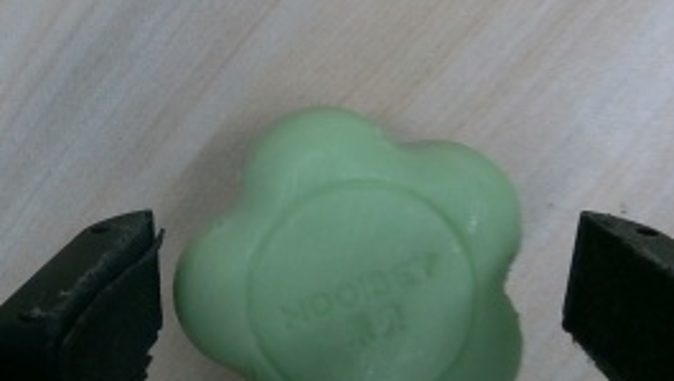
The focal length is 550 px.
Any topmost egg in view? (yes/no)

No.

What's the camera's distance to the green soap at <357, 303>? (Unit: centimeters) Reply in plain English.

Close to 9.3 cm.

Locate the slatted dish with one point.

I'd need a view that shows the slatted dish, and this one doesn't.

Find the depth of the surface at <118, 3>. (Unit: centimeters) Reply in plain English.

Approximately 12.4 cm.

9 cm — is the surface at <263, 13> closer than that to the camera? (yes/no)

No.

